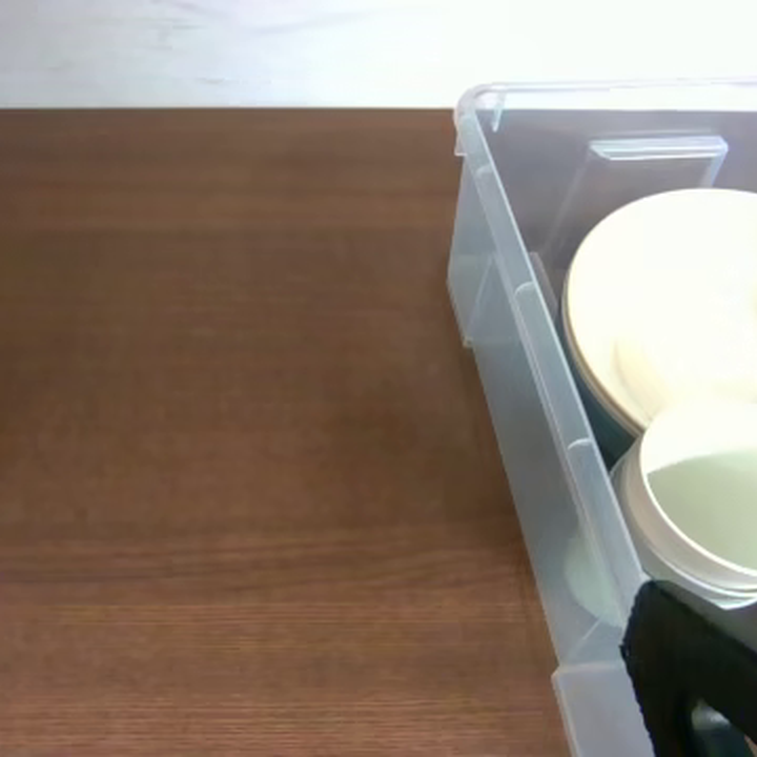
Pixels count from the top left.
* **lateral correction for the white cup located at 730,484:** right
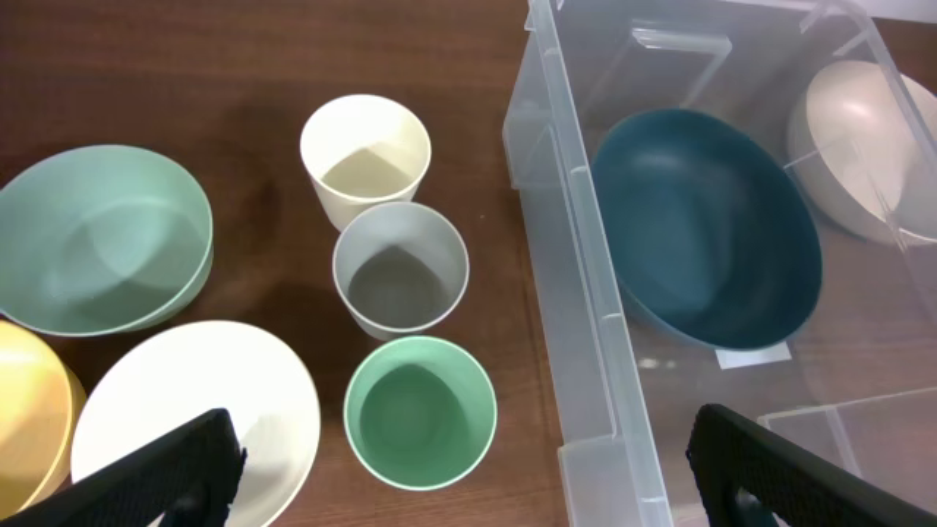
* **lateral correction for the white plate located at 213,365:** left
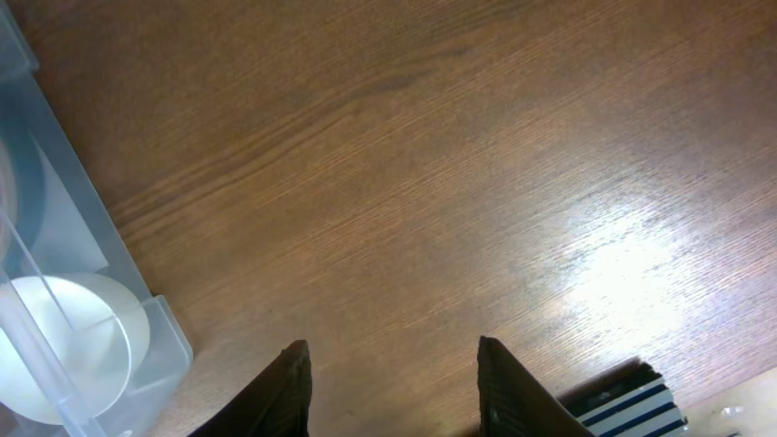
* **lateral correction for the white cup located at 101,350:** left
